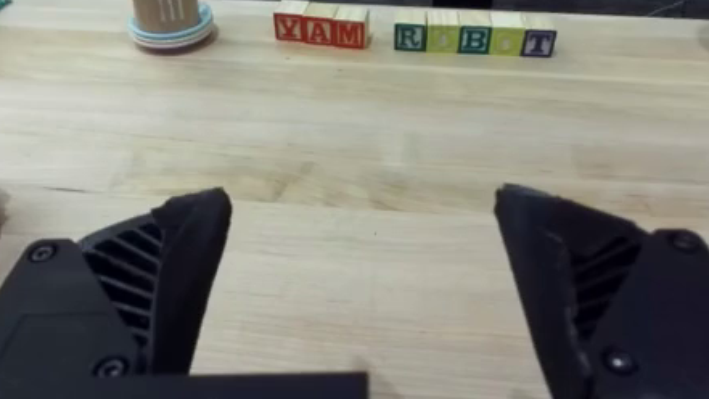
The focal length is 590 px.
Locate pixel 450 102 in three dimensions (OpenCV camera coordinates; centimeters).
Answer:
(8.2, -8.3, 49.5)

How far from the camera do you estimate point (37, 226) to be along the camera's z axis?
0.391 metres

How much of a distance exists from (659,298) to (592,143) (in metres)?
0.358

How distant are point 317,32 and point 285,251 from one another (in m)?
0.264

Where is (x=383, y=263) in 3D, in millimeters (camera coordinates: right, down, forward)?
(18, 39, 370)

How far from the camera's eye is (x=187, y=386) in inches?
4.05

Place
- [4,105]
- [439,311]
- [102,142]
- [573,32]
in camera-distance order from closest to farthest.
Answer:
1. [439,311]
2. [102,142]
3. [4,105]
4. [573,32]

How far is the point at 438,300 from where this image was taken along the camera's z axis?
13.77 inches

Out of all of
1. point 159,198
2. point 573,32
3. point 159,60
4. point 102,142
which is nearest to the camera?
point 159,198

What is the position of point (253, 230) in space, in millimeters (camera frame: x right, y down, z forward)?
(-66, 20, 389)

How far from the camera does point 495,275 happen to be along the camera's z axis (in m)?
0.362

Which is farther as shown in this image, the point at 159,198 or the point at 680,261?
the point at 159,198

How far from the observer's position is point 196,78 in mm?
522

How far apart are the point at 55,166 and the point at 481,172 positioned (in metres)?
0.313

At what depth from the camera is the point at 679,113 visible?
19.02 inches

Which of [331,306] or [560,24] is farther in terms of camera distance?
[560,24]

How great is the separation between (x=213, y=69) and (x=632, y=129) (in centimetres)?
36.3

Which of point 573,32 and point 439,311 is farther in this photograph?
point 573,32

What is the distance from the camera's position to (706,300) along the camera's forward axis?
0.121 meters

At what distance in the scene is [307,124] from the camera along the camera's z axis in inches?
18.57

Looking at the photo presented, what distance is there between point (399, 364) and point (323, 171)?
0.162 m

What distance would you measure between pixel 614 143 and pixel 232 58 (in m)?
0.342

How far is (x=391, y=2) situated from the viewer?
2554 millimetres
